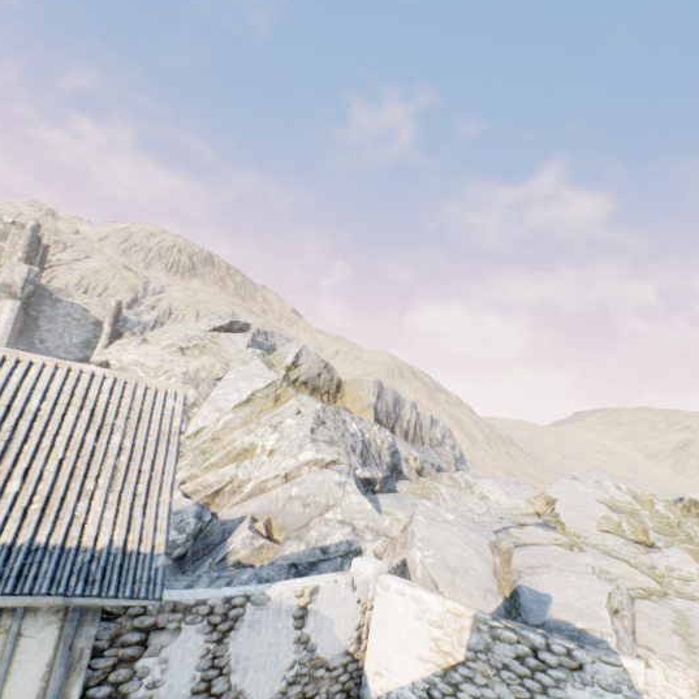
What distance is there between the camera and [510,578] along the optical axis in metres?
11.3

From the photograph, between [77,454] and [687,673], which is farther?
[687,673]

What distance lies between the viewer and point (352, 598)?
9185 mm

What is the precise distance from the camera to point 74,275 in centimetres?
7011

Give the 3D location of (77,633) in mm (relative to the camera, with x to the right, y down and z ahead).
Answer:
(-3724, 3894, 5483)

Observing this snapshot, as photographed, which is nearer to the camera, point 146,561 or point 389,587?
point 146,561

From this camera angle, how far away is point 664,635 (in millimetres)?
9649

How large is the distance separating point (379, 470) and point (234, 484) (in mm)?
7714

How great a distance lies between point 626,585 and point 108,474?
44.3 ft

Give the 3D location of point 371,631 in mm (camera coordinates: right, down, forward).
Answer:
(498, 6521, 9452)

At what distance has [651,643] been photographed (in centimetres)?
946

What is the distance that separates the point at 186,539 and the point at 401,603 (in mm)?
10512

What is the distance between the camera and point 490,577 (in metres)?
11.2

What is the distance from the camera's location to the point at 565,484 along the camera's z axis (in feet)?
64.5

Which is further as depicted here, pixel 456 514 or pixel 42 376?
pixel 456 514

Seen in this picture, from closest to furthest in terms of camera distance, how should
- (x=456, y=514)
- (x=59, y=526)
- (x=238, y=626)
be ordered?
(x=59, y=526)
(x=238, y=626)
(x=456, y=514)

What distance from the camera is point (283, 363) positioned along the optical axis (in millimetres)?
30985

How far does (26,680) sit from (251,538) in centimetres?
977

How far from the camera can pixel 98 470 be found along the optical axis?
6361 mm

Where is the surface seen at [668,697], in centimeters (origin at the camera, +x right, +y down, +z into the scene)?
(539, 591, 711)

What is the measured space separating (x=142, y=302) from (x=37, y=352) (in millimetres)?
38099

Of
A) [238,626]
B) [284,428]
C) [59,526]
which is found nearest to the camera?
[59,526]

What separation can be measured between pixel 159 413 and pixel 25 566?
3037mm
